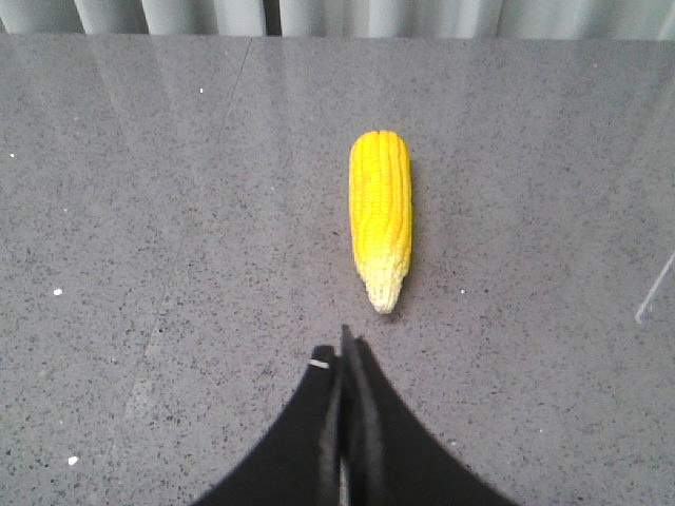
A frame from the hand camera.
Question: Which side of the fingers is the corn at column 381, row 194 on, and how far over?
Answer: 3 centimetres right

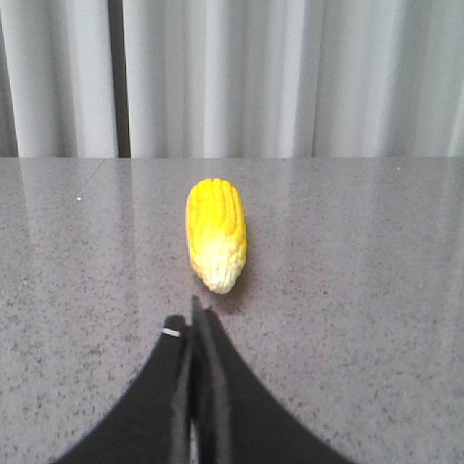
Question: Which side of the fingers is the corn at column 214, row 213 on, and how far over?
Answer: 2 centimetres right

